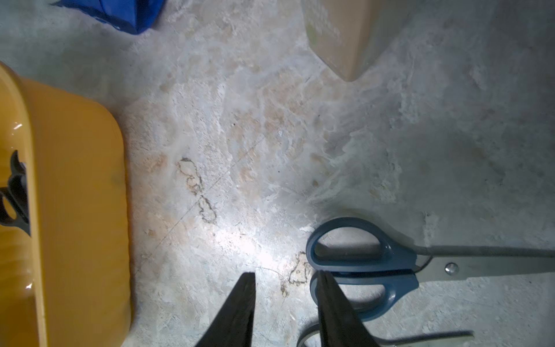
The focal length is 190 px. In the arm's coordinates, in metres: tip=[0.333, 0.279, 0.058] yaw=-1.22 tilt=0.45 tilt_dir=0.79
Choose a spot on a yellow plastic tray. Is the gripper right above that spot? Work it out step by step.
Yellow plastic tray: pixel (64, 269)
Going straight down, the gripper lands at: (295, 238)
Offset right in the picture ≈ -0.146 m
Offset up in the picture ≈ -0.013 m
Picture right, in the arm's axes = (cos(yaw), sin(yaw)) = (cos(-1.22), sin(-1.22)) = (0.344, -0.939)
Picture up, in the arm's axes = (-sin(yaw), cos(yaw)) = (0.939, 0.344)
Move = offset right × picture right + offset up × picture up = -0.146 × (0.344, -0.939) + (-0.013) × (0.939, 0.344) = (-0.062, 0.133) m
Target = tip + move = (0.333, 0.279) + (-0.062, 0.133) = (0.271, 0.412) m
Distance to move = √((-0.062)² + 0.133²) = 0.147 m
Lined up (within 0.02 m)? 0.147 ≥ 0.02, so no
